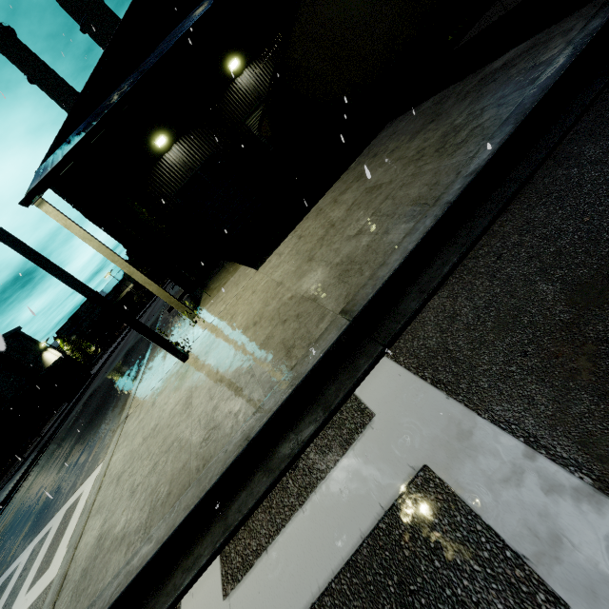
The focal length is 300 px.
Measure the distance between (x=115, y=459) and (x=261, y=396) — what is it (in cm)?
462

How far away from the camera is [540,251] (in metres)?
2.41

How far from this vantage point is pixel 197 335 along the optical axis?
8.14 m

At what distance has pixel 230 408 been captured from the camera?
153 inches

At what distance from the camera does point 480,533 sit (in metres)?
1.55

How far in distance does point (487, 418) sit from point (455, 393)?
0.28 m

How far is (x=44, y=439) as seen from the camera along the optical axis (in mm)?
23156

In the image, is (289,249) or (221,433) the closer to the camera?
(221,433)

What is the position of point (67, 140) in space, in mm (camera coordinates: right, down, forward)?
(-9685, -6696, 12422)

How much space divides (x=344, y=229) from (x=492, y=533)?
4445 mm

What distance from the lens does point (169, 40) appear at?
35.1 ft

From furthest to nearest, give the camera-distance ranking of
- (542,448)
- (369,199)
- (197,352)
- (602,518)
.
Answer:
(197,352)
(369,199)
(542,448)
(602,518)

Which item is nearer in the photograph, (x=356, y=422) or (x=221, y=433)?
(x=356, y=422)

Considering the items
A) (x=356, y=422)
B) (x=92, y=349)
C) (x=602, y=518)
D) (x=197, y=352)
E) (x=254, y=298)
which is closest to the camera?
(x=602, y=518)

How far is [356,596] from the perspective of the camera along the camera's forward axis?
5.78 ft

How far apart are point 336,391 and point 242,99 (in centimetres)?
1631

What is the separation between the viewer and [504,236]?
9.16ft

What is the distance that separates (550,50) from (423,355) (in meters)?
4.64

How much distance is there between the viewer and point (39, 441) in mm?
25594

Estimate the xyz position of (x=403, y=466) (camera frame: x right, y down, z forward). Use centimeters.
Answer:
(67, 110, 206)

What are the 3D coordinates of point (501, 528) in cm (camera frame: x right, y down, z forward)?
(97, 111, 150)

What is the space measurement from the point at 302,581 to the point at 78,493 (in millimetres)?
8157

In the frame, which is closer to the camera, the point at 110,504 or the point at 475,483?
the point at 475,483
